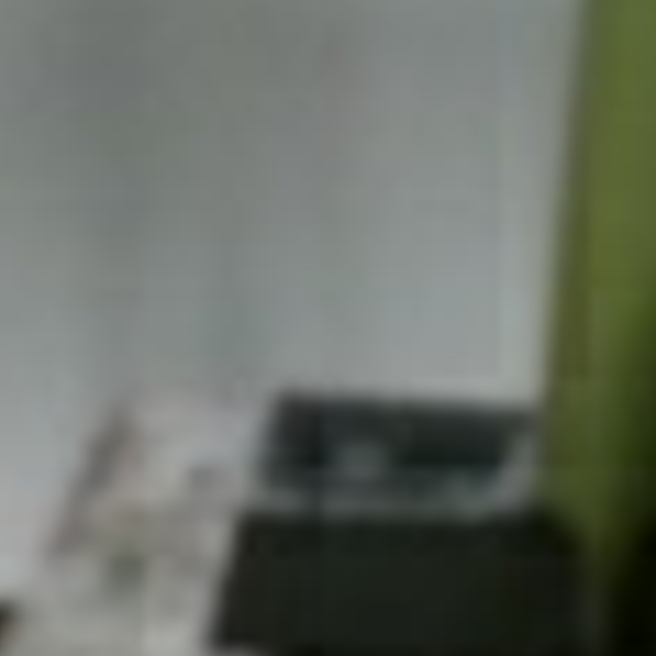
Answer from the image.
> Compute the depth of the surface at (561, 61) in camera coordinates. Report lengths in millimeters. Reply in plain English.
Along the camera's viewing axis, the surface at (561, 61) is 141 mm out.
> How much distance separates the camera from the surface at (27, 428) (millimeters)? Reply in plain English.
Looking through the camera, the surface at (27, 428) is about 155 mm away.
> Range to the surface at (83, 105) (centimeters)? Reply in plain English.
The surface at (83, 105) has a depth from the camera of 14.8 cm.
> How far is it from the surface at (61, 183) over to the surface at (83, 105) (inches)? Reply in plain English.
distance from the surface at (61, 183) to the surface at (83, 105) is roughly 0.3 in
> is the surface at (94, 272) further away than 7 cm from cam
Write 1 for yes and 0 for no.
1
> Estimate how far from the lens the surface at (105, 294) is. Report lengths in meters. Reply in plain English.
From the lens, the surface at (105, 294) is about 0.153 m away.
